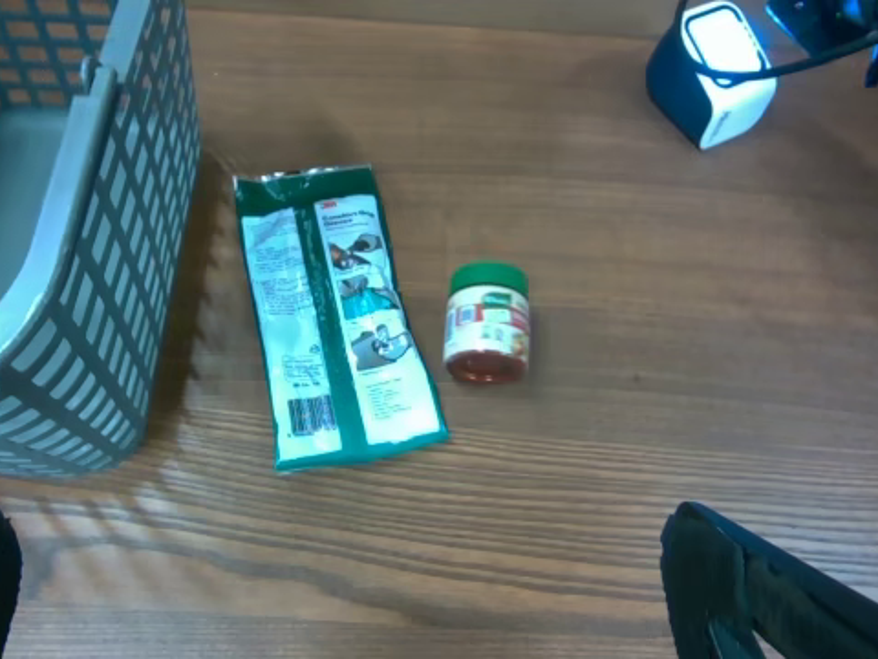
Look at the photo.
(1) How far away does the teal packet seen at (350, 385) sit from the point where this was shot in millimeters? Number only.
Solution: 484
(2) Distance of the teal packet seen at (350, 385) relative to the barcode seen at (310, 410) in millimeters? Number only.
Solution: 39
(3) To pick up the teal packet seen at (350, 385), how wide is it across in millimeters? Number only.
Solution: 122
(4) distance camera the barcode seen at (310, 410)
In millimeters, please. Number only.
Solution: 472
